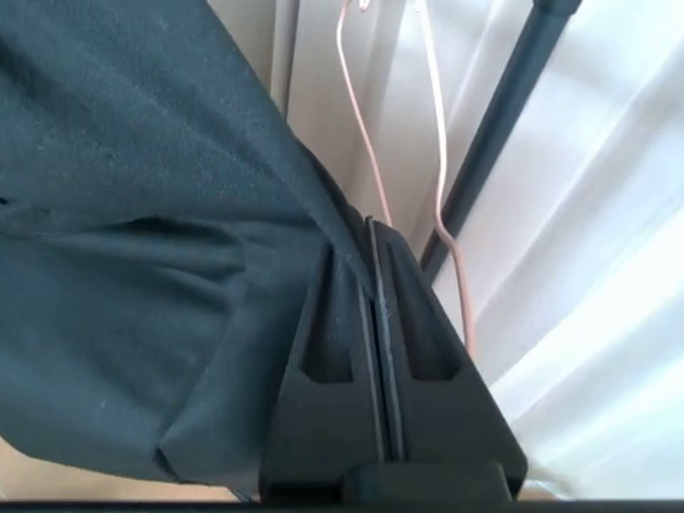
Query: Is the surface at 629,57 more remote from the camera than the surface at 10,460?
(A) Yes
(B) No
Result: (B) No
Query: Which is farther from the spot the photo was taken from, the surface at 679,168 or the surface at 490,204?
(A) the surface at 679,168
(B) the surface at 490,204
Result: (B) the surface at 490,204
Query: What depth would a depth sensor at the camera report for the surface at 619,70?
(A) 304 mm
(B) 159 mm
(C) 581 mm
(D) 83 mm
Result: (C) 581 mm
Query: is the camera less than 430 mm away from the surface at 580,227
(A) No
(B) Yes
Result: (A) No
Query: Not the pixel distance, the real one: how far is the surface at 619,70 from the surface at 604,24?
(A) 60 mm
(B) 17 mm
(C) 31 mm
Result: (A) 60 mm
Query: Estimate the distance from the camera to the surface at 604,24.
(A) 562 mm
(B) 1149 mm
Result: (A) 562 mm
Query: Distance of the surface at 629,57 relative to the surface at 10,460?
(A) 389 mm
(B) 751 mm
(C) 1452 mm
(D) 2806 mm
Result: (C) 1452 mm
